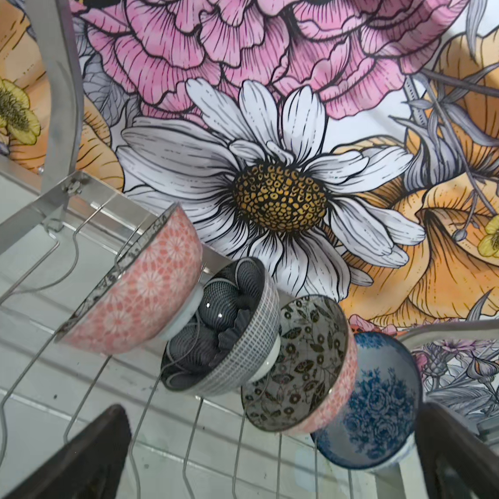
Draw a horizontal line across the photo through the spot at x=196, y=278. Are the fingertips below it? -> yes
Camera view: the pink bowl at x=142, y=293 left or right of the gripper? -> left
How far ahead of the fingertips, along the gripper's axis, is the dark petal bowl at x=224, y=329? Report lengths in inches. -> 6.3
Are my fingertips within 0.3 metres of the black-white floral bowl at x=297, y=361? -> yes
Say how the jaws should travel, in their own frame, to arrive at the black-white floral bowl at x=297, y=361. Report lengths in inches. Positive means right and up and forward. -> 1.1, -5.6, 6.3
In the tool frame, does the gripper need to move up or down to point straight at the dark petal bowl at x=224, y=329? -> down
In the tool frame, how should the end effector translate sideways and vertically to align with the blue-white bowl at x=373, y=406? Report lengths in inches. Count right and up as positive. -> 4.2, -7.0
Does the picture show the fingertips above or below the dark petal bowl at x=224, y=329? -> below
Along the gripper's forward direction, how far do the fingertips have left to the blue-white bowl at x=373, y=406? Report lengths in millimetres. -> 138
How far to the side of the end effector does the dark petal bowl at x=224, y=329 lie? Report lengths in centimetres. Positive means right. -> -4.3
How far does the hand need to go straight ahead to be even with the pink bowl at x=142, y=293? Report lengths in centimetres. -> 8.0
